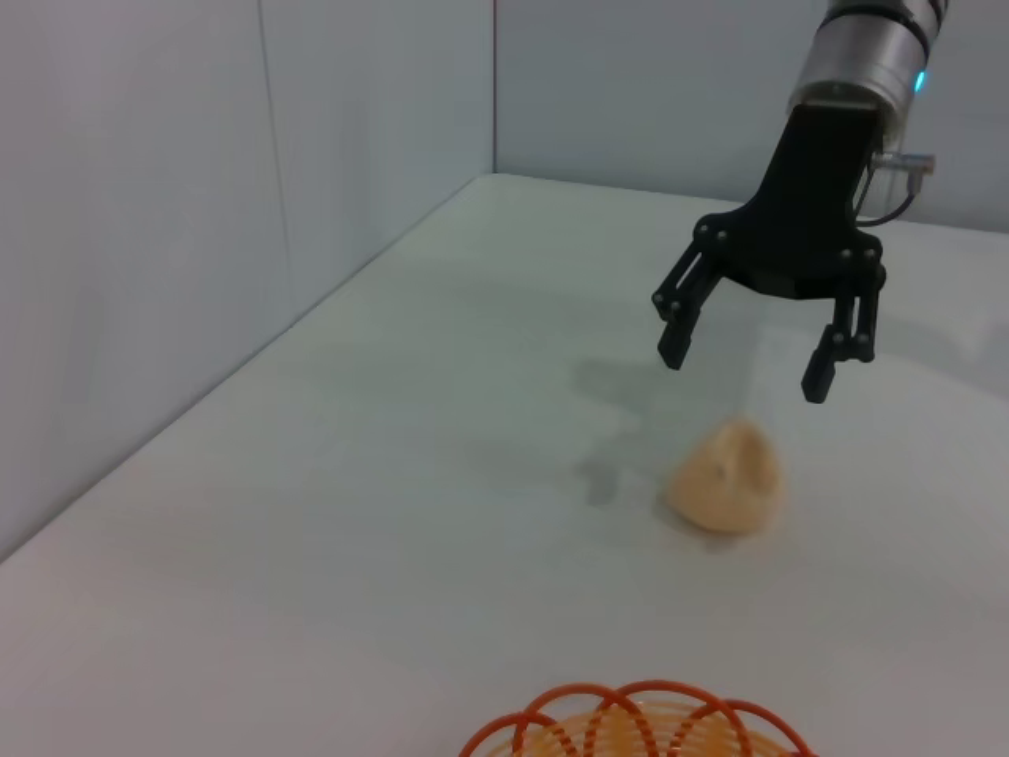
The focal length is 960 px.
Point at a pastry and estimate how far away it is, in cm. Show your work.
Pixel: (724, 475)
Edge pixels: (694, 526), (769, 443)
Span in pixels = √((769 - 694)² + (526 - 443)²) = 112 px
True span ≈ 5.8 cm
Distance from the camera = focal length × true span / span in pixels = 960 × 5.8 / 112 = 49.7 cm
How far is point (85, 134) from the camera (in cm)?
46.6
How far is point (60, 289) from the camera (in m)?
0.474
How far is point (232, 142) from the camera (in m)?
0.576
